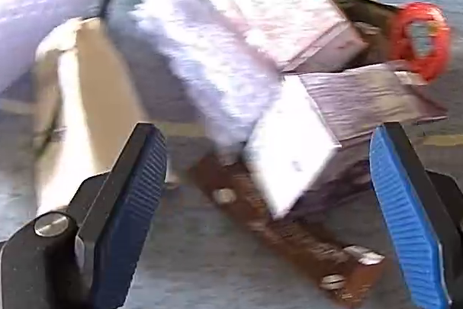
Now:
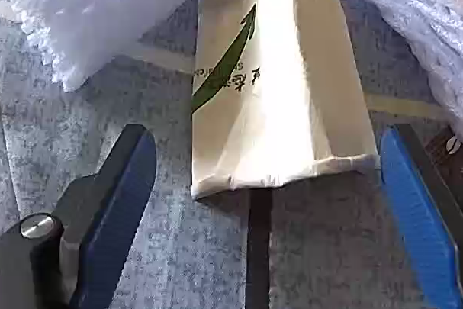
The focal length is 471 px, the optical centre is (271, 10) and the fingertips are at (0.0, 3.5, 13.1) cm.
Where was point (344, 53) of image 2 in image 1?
[123, 101]
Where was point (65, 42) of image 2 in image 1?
out of view
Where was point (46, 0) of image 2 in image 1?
out of view
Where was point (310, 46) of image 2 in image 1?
[89, 102]
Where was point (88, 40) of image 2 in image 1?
out of view
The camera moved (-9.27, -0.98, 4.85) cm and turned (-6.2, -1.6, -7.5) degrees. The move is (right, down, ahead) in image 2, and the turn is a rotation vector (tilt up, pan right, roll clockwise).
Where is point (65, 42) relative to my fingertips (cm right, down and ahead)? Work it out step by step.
Same point in image 1: out of view, so can't triangulate
Depth ≈ 12.2 cm
Right of the camera ≈ -5.8 cm
Down from the camera ≈ 0.9 cm
Offset = (right, down, depth) - fingertips = (-5.8, 0.9, 12.2) - (0.0, 3.5, 13.1) = (-5.8, -2.6, -0.9) cm
Is that point where the fingertips would close? no
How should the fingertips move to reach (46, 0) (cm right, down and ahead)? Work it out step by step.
Same point in image 1: out of view, so can't triangulate
Depth ≈ 12.0 cm
Right of the camera ≈ -6.3 cm
Down from the camera ≈ -0.3 cm
Offset = (right, down, depth) - fingertips = (-6.3, -0.3, 12.0) - (0.0, 3.5, 13.1) = (-6.3, -3.8, -1.1) cm
Is that point where the fingertips would close? no
